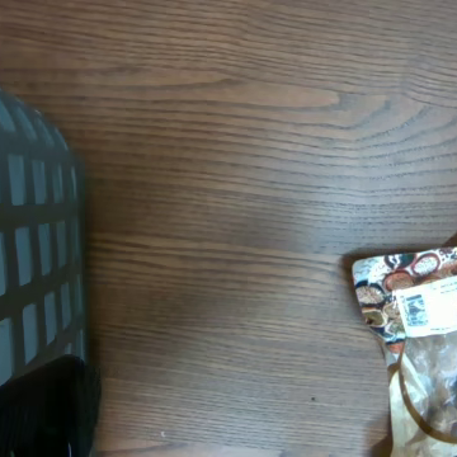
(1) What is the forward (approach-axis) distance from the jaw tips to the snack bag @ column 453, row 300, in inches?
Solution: About 6.5 in.
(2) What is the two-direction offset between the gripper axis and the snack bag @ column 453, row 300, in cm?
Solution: Right 11.5 cm and down 9.8 cm.
